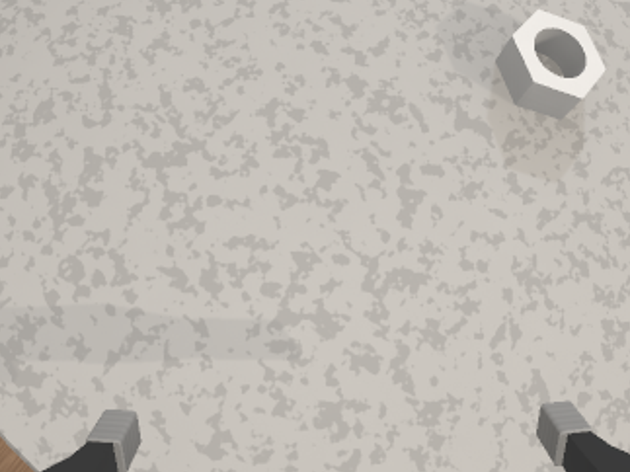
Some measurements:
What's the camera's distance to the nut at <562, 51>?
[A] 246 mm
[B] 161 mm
A
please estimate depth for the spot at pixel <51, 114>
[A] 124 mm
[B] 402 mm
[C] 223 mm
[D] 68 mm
C
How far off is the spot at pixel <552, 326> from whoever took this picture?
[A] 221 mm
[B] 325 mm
A
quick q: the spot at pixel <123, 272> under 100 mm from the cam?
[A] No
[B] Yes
A
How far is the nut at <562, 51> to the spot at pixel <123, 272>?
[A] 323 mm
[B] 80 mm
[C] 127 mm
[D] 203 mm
D
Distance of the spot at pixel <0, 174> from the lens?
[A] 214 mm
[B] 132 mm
A
